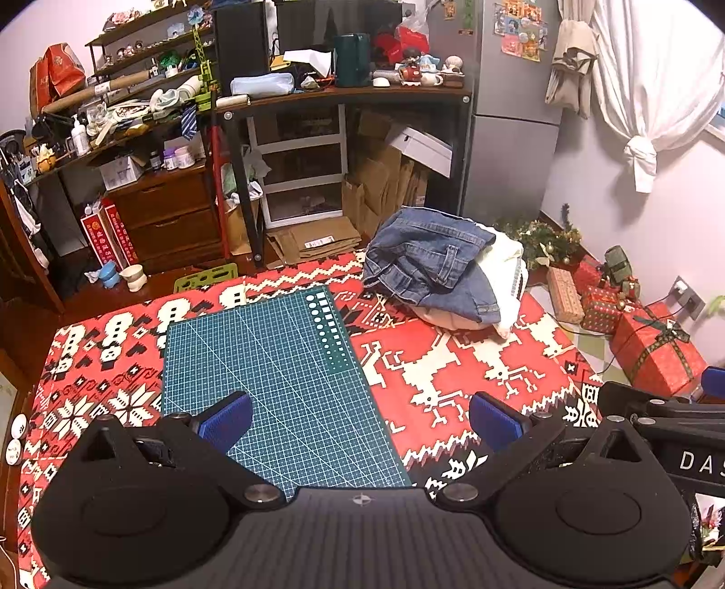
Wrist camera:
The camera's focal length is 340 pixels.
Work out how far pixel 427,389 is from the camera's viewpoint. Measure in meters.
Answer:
0.444 m.
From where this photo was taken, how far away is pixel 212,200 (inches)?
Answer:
52.4 in.
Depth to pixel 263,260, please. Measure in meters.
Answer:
1.489 m.
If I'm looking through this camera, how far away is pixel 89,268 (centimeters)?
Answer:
149.5 cm.
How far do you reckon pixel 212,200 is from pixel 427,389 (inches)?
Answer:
51.7 in.
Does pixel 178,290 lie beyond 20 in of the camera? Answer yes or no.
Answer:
Yes.
